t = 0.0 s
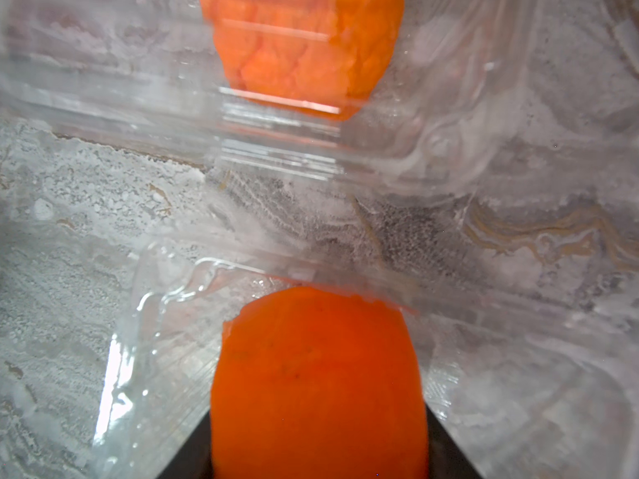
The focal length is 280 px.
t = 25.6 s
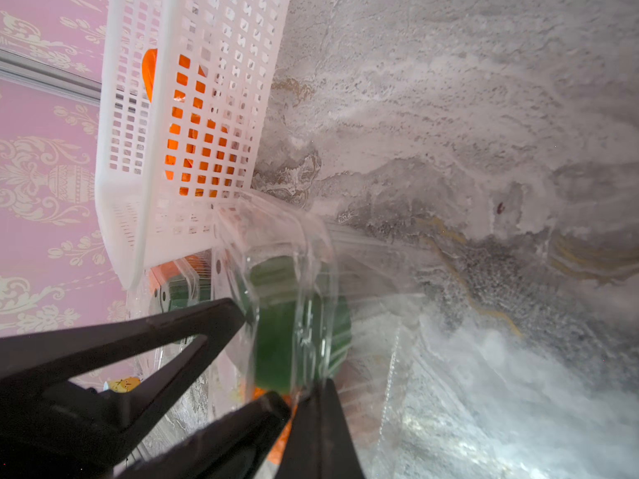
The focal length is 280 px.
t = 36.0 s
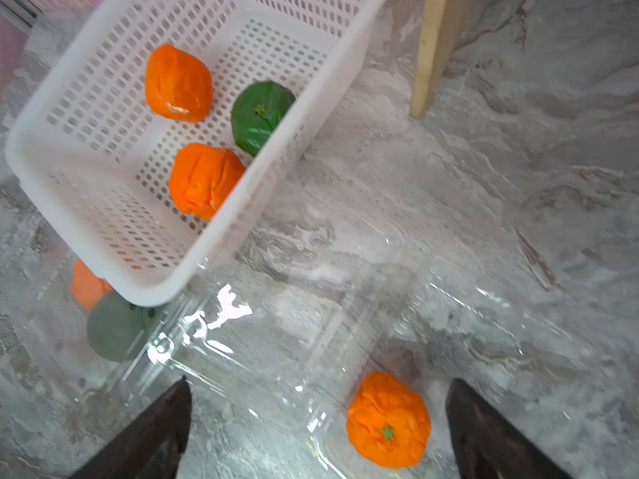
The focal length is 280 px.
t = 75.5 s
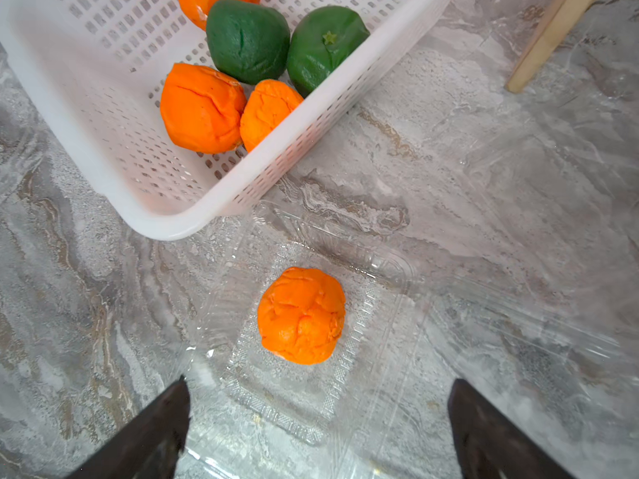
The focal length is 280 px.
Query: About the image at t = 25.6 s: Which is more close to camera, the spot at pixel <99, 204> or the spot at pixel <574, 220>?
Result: spot at pixel <574, 220>
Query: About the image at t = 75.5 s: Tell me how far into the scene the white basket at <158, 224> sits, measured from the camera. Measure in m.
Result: 0.16
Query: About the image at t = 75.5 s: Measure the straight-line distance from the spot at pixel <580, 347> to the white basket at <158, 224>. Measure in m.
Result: 0.31
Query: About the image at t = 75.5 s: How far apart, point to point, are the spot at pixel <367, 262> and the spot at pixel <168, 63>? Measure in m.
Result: 0.29
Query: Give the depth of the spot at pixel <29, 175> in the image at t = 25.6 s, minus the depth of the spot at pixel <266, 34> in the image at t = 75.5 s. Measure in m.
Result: 0.34
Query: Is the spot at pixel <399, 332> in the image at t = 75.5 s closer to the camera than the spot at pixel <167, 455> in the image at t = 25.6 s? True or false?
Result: false
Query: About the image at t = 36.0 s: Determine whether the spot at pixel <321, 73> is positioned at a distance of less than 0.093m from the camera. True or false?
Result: false
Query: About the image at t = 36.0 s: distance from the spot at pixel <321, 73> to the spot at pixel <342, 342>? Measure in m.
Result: 0.22
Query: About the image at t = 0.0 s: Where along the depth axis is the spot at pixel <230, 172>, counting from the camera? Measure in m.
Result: 0.13
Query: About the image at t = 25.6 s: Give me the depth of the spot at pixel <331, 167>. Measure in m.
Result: 0.21
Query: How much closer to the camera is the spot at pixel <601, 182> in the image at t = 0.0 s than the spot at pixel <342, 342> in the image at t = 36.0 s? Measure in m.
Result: 0.16
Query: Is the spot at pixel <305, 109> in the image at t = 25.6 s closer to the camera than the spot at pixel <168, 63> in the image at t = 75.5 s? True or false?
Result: true
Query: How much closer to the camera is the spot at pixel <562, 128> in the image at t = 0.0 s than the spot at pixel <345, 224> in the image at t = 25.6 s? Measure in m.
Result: 0.09
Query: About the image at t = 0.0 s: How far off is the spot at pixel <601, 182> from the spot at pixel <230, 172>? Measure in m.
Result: 0.15
